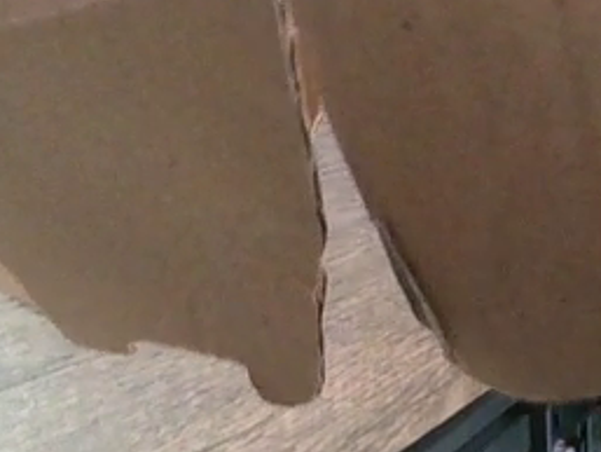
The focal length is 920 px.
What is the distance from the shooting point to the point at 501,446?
0.411 metres

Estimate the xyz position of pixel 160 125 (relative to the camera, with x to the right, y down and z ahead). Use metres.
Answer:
(-0.015, -0.011, 0.104)

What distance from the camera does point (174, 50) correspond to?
9.6cm

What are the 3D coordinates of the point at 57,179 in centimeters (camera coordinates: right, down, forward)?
(-2.9, -0.6, 12.1)

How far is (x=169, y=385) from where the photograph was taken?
0.849ft

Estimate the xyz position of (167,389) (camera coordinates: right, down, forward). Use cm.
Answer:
(-3.5, 4.4, 25.8)

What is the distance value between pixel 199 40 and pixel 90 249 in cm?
4.4

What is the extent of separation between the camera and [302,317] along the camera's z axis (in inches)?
4.35

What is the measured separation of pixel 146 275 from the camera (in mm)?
124

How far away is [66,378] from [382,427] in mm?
141

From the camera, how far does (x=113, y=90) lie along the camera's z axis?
0.105 metres

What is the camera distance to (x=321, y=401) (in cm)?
31.0

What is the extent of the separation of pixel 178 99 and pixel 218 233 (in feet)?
0.057

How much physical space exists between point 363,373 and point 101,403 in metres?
0.111

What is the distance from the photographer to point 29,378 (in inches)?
8.90

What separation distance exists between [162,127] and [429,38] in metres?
0.037

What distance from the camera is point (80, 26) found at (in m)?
0.102

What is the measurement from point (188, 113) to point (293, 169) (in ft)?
0.043
